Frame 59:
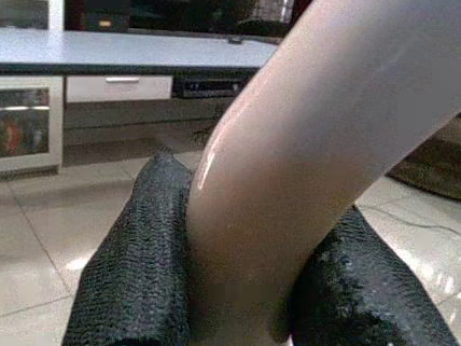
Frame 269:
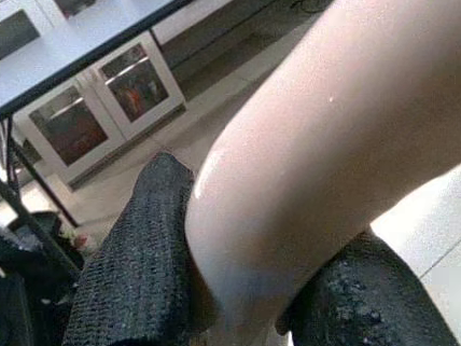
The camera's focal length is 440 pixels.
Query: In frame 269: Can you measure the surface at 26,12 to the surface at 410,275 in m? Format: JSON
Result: {"estimate_m": 1.639}
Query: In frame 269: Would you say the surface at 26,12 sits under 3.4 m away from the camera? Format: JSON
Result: {"estimate": true}
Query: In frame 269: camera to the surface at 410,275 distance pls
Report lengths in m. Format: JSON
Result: {"estimate_m": 0.065}
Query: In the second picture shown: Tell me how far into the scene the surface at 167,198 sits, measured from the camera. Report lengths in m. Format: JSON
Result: {"estimate_m": 0.071}
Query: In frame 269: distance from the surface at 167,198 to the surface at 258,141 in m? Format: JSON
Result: {"estimate_m": 0.020}
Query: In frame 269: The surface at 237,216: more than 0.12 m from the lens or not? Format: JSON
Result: {"estimate": false}
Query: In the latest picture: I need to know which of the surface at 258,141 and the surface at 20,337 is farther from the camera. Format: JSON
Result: {"estimate": "surface at 20,337"}
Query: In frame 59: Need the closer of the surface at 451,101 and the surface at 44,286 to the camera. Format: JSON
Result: {"estimate": "surface at 451,101"}
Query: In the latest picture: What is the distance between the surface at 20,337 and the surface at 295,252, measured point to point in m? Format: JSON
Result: {"estimate_m": 1.053}
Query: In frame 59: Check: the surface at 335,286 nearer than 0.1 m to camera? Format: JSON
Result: {"estimate": true}
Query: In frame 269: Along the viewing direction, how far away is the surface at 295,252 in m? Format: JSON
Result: {"estimate_m": 0.063}
